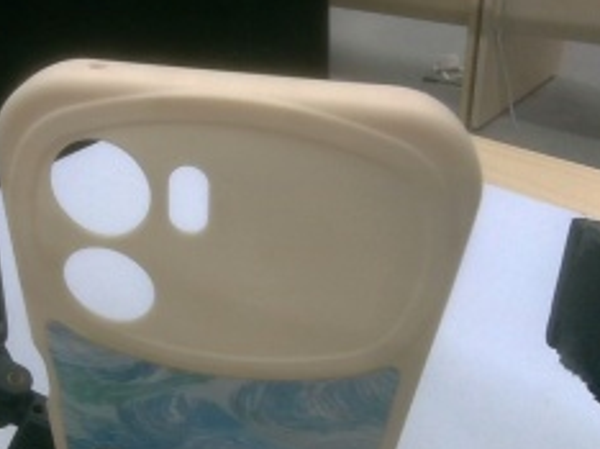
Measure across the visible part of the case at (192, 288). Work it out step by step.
Physical size ≈ 7.6 cm
Edges: (18, 272), (442, 311)
Apparent size = √((442 − 18)² + (311 − 272)²) = 426 px
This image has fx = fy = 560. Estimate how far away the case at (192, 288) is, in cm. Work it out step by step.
Depth = focal length × physical size / apparent size = 560 × 7.6 / 426 = 10.0 cm
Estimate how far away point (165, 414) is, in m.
0.12
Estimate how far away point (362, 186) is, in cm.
8.4
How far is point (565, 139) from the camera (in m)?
1.66
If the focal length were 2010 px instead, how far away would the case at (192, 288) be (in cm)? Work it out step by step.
Depth = focal length × physical size / apparent size = 2010 × 7.6 / 426 = 35.9 cm
